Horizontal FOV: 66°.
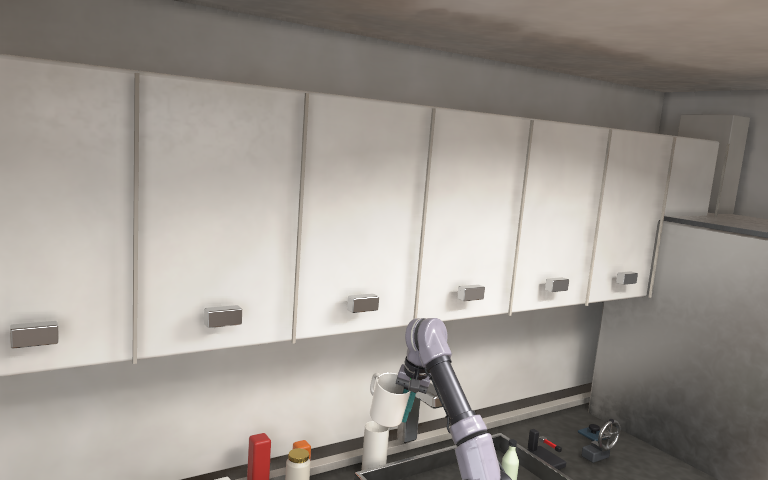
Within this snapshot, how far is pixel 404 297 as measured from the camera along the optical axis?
2095mm

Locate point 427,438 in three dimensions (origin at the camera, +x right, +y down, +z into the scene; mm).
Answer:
(199, 908, 2706)

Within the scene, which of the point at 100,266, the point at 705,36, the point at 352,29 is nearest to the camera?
the point at 100,266

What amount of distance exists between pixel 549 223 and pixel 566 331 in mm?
1106

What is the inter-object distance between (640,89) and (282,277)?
271.3 centimetres

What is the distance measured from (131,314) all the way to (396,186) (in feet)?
2.978

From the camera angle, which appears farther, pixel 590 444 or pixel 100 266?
pixel 590 444

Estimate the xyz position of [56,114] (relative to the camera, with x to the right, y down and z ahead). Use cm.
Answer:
(-79.0, -30.3, 142.8)

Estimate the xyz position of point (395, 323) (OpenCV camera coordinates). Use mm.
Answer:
(41, 296, 2095)

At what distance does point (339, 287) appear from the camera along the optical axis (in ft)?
6.378

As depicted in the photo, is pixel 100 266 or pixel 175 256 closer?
pixel 100 266

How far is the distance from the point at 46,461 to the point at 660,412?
2605 millimetres

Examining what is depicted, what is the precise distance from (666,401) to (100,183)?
8.565ft

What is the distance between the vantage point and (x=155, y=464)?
2.174 m

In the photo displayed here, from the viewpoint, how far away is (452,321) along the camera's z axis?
2834 mm

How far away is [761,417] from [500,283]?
125.2 cm

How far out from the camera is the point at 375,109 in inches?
74.63

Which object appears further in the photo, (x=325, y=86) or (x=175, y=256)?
(x=325, y=86)

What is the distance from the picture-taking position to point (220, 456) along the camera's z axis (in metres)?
2.309

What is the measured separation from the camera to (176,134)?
1584mm

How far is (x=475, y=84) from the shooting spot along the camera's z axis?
2.864 m

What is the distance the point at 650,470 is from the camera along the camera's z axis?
2.653 m

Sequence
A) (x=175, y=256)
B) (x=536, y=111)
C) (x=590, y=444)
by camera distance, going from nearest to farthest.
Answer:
(x=175, y=256)
(x=590, y=444)
(x=536, y=111)
